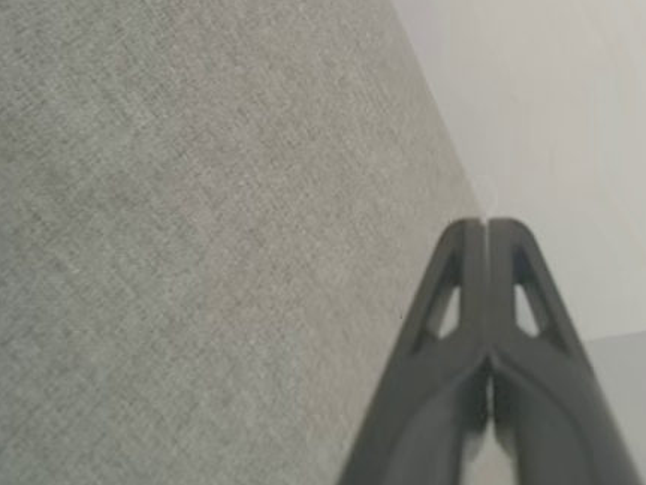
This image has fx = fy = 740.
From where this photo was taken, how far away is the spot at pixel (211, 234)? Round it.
23 centimeters.
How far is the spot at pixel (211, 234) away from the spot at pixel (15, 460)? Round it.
8 centimeters.
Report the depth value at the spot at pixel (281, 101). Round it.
27 centimeters.
